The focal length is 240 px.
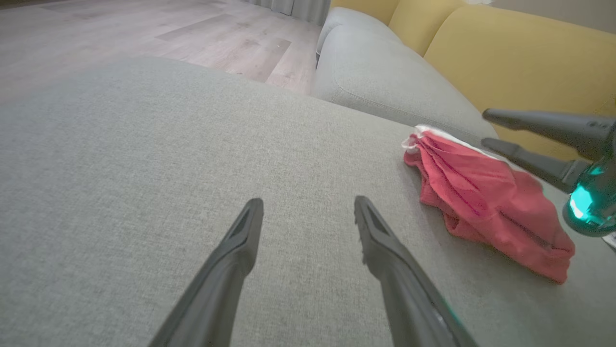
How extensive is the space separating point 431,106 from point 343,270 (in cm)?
64.0

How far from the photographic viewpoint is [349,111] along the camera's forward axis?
408 millimetres

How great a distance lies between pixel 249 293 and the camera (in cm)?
15.6

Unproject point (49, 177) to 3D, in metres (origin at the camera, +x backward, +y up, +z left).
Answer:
(-0.175, 0.005, 0.203)

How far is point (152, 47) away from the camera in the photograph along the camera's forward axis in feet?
4.217

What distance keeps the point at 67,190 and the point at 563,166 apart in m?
0.386

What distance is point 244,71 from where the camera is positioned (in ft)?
4.521

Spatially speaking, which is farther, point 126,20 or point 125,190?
point 126,20

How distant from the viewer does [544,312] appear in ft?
0.665

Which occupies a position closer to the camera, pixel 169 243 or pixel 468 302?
pixel 169 243

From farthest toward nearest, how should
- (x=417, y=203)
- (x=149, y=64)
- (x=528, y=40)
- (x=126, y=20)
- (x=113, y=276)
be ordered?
1. (x=126, y=20)
2. (x=528, y=40)
3. (x=149, y=64)
4. (x=417, y=203)
5. (x=113, y=276)

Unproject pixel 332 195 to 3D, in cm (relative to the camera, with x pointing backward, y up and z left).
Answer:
(-23.3, -1.2, -2.4)

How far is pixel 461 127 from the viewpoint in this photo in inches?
25.50

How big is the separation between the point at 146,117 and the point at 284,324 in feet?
0.822

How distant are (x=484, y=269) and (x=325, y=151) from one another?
0.659 ft

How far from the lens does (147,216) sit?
173 mm

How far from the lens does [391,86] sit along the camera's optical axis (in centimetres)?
66.6

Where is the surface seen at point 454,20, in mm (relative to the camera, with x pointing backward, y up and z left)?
(-1239, 896, -798)

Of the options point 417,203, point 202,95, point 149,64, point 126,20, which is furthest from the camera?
point 126,20

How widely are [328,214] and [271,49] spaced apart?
1962mm

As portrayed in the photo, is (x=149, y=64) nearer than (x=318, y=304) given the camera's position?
No

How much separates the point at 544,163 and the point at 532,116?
0.045 meters

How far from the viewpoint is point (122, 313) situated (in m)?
0.133
